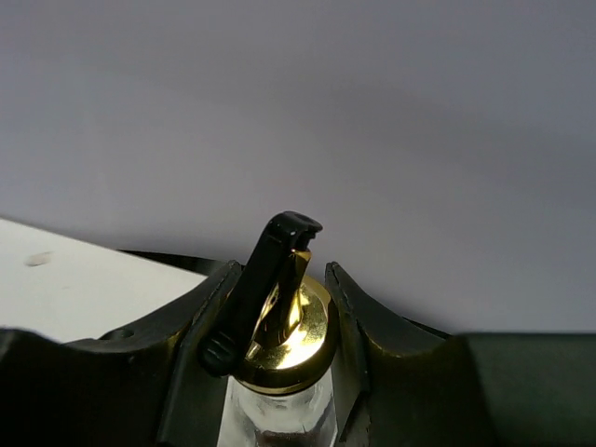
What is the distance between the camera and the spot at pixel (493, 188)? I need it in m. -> 0.396m
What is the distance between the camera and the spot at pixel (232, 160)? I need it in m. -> 0.449m
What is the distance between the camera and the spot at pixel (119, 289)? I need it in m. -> 0.538m
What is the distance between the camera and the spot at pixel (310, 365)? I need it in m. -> 0.103m
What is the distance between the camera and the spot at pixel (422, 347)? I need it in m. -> 0.065m
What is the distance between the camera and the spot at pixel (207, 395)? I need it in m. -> 0.095m
